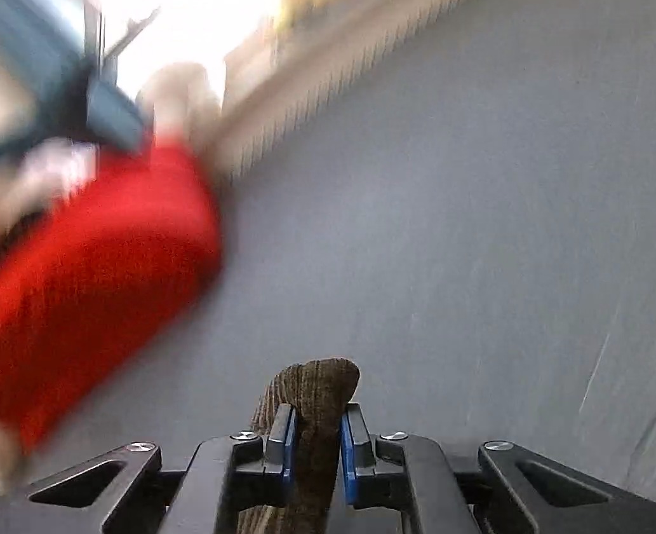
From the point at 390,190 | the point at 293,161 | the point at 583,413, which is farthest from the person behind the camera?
the point at 293,161

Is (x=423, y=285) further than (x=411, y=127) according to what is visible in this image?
No

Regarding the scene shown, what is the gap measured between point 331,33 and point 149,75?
481 millimetres

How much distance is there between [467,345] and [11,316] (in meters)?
0.69

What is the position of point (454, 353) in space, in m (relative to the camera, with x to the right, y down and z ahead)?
(0.075, 0.051, 0.271)

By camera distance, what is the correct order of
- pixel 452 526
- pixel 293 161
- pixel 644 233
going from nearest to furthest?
pixel 452 526 → pixel 644 233 → pixel 293 161

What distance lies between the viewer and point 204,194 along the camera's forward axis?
2.522ft

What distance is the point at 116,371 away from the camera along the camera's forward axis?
654 mm

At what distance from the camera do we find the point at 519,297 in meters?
0.27

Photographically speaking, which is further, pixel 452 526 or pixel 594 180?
pixel 594 180

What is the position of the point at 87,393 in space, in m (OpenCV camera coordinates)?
(-0.393, 0.200, 0.685)

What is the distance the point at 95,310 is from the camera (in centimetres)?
66.2

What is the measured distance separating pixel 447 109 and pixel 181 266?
413 millimetres

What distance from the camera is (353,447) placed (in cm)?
10.2

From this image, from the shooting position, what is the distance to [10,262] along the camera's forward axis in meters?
0.65

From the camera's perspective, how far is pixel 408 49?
0.84 meters

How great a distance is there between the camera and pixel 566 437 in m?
0.19

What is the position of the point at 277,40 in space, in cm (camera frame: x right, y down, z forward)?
(-13.6, -61.7, 118.1)

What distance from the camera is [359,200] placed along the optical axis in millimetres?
507

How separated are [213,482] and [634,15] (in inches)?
23.16

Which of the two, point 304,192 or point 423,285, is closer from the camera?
point 423,285

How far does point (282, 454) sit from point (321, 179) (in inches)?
21.84

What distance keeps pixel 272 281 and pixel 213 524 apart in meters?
0.45
